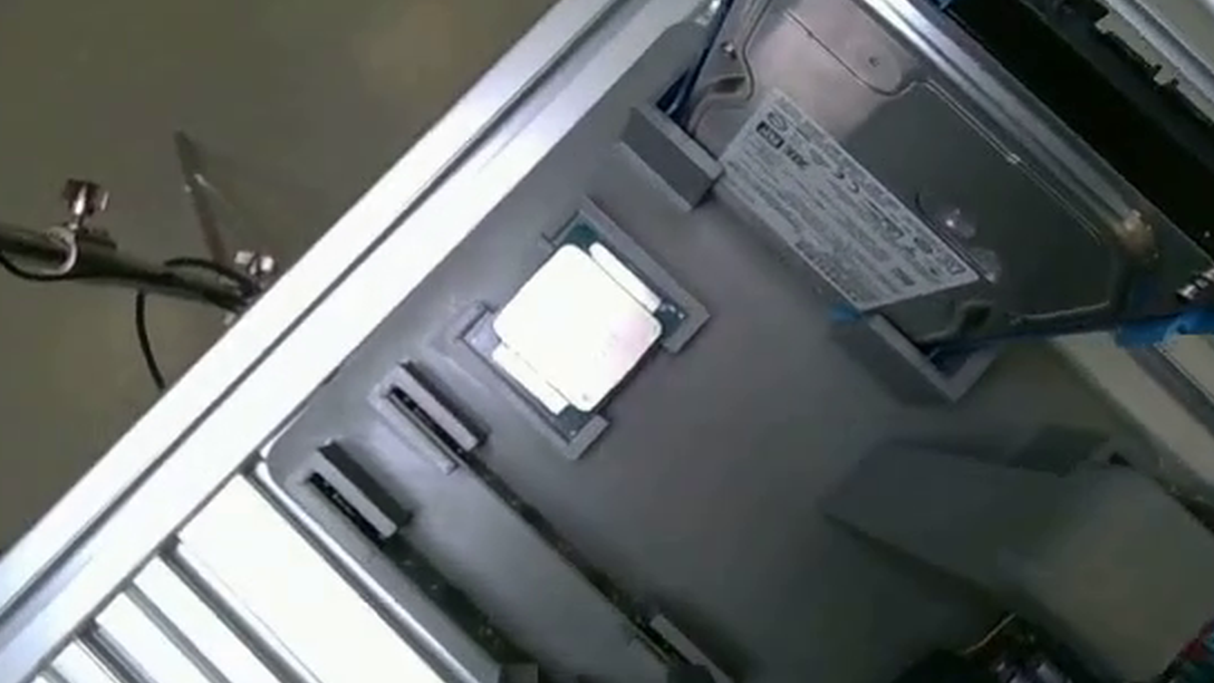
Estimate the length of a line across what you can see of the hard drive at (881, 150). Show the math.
Physical size ≈ 9.8 cm
Opposite edges: (728, 9), (1074, 328)
Apparent size = √((1074 - 728)² + (328 - 9)²) = 471 px
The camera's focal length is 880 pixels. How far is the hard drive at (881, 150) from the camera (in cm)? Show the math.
Depth = focal length × physical size / apparent size = 880 × 9.8 / 471 = 18.3 cm
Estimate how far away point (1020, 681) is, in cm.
21.4
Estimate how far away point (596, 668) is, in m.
0.283
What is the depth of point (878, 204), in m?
0.198
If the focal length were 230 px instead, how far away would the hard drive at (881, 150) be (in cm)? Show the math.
Depth = focal length × physical size / apparent size = 230 × 9.8 / 471 = 4.8 cm
